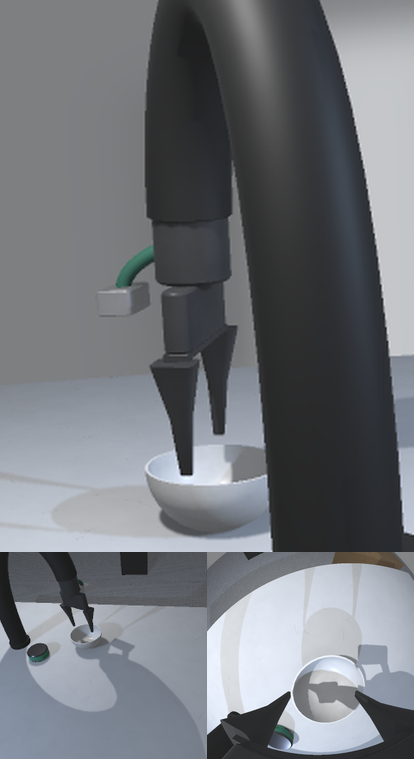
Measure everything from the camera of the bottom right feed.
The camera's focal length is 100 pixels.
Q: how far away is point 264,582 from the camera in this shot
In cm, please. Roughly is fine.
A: I'd say 94 cm.
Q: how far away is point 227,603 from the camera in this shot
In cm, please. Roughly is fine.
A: I'd say 94 cm.
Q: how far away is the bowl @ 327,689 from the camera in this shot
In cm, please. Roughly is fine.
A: I'd say 20 cm.
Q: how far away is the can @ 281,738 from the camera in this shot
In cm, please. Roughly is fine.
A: I'd say 17 cm.
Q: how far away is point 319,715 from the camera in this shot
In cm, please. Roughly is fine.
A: I'd say 17 cm.
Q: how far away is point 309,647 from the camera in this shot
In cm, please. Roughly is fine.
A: I'd say 20 cm.
